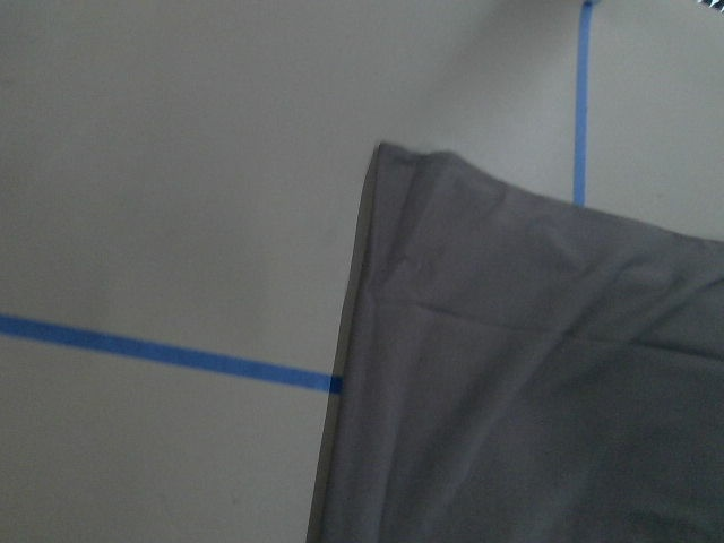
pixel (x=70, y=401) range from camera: 257 millimeters
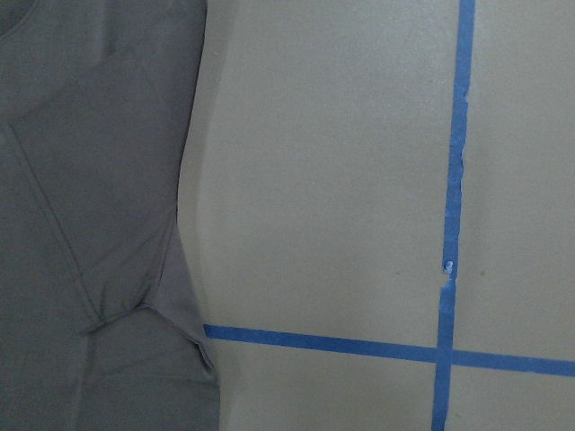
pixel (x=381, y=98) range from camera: 288 millimeters
